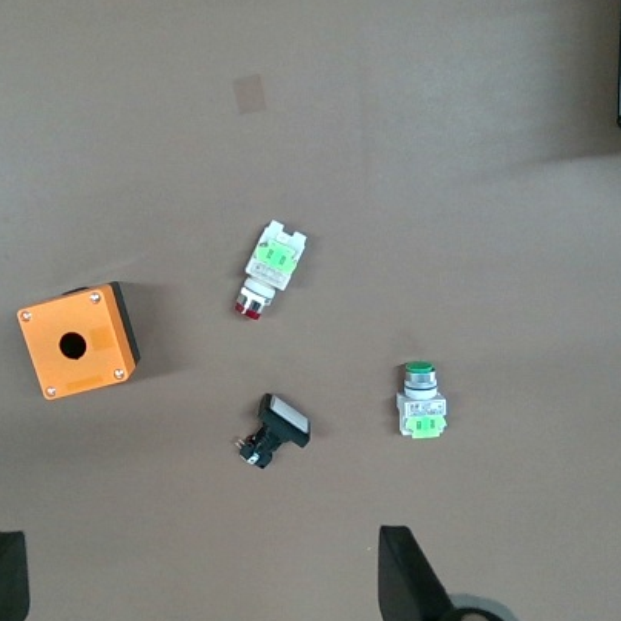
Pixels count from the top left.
gripper centering move for the orange box near (77, 334):
Left 124 mm and up 21 mm.
the orange box near (77, 334) camera distance:
478 mm.
